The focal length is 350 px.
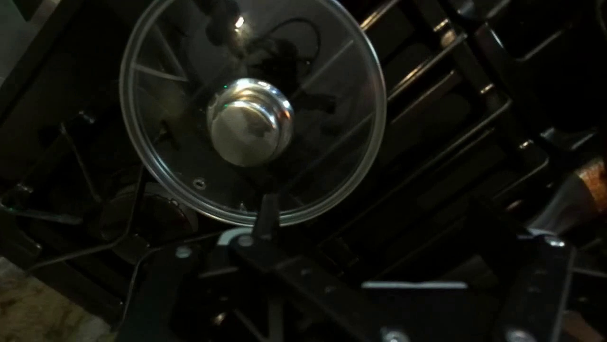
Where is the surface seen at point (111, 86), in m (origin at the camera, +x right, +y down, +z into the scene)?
(-0.162, -0.071, 0.291)

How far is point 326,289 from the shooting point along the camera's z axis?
0.284 feet

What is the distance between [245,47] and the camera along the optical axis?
261 millimetres

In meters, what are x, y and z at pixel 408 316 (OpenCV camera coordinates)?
(0.025, 0.036, 0.086)

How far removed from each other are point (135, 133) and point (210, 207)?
8.1cm

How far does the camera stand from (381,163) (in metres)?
0.32

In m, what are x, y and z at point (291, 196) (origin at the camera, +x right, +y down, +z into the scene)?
(-0.012, 0.022, 0.316)

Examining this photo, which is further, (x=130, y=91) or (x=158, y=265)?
(x=130, y=91)

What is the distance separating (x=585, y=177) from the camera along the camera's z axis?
0.25 meters

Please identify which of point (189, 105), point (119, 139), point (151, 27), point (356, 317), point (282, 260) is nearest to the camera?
point (356, 317)

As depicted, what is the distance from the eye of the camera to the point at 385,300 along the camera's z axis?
0.300ft

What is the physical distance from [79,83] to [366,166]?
0.865 ft

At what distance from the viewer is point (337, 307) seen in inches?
3.14

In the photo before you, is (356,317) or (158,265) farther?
(158,265)

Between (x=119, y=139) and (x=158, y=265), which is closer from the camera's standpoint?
(x=158, y=265)

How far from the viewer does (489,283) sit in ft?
0.92

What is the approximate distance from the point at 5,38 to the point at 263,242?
1.145ft

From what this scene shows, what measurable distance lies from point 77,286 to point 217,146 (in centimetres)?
28.9

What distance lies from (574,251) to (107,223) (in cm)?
36.5

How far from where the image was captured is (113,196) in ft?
1.11

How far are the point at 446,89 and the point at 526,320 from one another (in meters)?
0.25

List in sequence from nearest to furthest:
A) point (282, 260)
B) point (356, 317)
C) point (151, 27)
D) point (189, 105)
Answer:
point (356, 317) → point (282, 260) → point (151, 27) → point (189, 105)

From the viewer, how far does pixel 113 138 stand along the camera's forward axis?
32.7 cm
